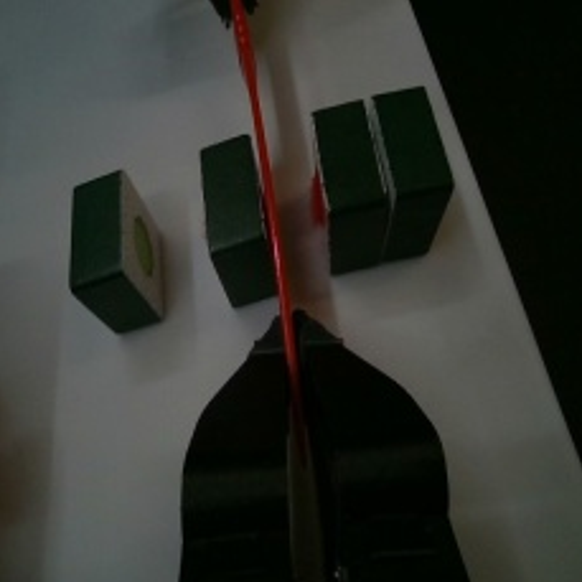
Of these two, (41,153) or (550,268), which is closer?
(550,268)

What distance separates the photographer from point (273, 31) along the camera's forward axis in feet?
0.654

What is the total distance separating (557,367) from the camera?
0.420ft

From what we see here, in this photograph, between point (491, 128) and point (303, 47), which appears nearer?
point (491, 128)

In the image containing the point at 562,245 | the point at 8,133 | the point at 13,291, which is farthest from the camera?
the point at 8,133

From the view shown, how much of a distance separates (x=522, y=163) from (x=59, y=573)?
0.201 metres

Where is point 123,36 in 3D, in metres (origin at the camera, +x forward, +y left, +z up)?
(0.217, 0.096, 0.109)

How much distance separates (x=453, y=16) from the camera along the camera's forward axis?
18.5 cm

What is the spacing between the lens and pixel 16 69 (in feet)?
0.730

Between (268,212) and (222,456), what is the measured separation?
0.225 feet

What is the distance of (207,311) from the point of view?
0.501 ft

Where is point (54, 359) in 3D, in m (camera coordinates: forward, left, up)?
(0.156, 0.096, -0.021)

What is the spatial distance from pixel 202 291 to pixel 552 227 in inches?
5.23

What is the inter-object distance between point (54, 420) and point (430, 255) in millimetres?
150

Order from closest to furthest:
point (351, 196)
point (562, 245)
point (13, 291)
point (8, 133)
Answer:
point (351, 196), point (562, 245), point (13, 291), point (8, 133)

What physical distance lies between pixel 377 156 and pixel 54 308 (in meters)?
0.139

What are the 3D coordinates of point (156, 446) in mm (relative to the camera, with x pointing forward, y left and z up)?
(138, 48, -41)

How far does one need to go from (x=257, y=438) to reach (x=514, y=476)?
0.086 meters

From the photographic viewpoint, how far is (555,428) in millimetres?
122

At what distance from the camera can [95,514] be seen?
134mm

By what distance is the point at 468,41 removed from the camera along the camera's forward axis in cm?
17.8

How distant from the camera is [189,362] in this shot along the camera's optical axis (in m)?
0.147

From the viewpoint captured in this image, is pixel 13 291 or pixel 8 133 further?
pixel 8 133
